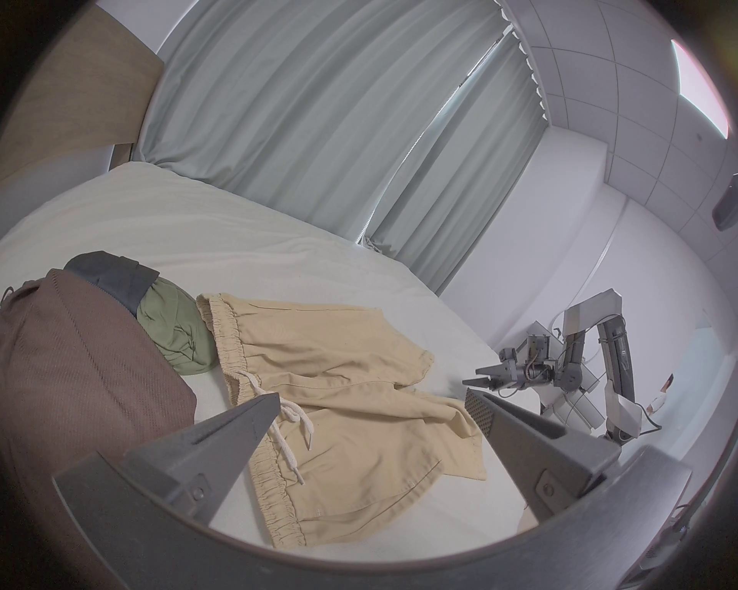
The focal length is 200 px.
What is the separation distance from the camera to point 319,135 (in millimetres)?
861

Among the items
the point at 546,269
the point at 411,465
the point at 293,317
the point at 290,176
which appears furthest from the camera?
the point at 546,269

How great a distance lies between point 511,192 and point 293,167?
7.407 feet

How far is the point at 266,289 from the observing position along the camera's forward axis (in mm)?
392

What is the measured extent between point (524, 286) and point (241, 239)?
93.18 inches

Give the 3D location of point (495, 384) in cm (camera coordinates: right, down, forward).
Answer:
(28.1, 19.8, 37.5)

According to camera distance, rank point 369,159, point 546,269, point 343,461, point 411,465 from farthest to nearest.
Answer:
point 546,269 → point 369,159 → point 411,465 → point 343,461

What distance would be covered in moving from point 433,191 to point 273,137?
1.159m

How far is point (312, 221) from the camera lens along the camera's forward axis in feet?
3.867

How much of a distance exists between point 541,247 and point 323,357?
2384 millimetres

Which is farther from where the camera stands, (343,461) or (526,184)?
(526,184)

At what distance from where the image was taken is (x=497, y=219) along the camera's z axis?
6.290 ft

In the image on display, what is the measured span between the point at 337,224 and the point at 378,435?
1235mm

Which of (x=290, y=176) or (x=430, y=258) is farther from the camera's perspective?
(x=430, y=258)

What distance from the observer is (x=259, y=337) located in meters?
0.217

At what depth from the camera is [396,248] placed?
5.311 ft

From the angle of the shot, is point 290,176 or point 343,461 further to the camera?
point 290,176

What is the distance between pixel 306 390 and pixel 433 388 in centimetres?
32.1

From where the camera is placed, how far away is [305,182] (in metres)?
1.000

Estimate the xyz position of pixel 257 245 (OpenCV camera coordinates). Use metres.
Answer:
(-0.320, -0.144, 0.522)

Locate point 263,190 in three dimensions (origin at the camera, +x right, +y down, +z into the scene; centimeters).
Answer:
(-56.7, -56.5, 91.9)

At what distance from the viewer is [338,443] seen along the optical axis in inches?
8.50

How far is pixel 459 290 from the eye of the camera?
2.177 meters
